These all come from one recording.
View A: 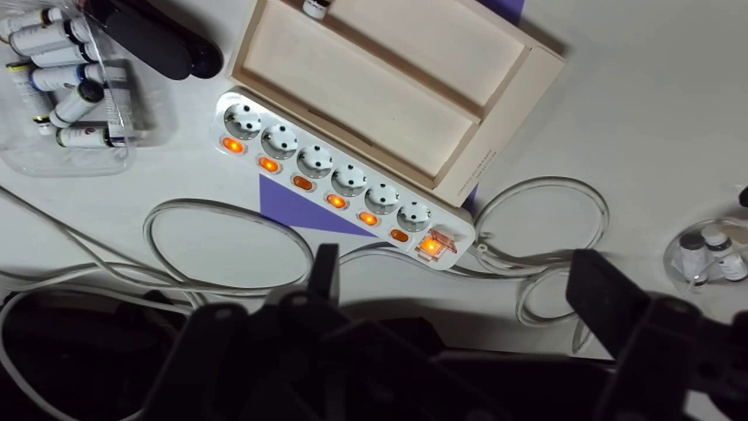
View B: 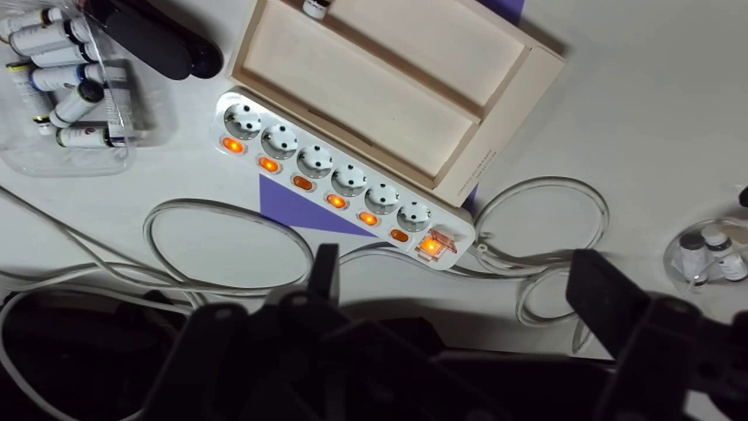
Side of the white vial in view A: left.
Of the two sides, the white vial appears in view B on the left.
